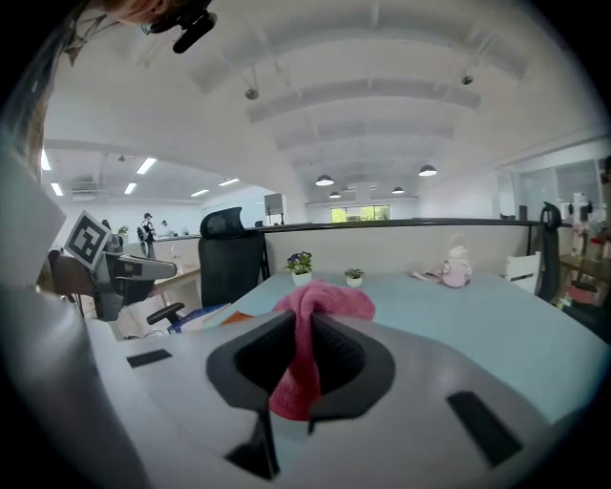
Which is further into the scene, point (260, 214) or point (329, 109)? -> Point (260, 214).
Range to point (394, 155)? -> 3.81 metres.
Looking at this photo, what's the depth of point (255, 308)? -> 0.46 metres.
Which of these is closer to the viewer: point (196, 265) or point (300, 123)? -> Point (196, 265).
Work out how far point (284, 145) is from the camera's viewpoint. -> 3.85 metres.
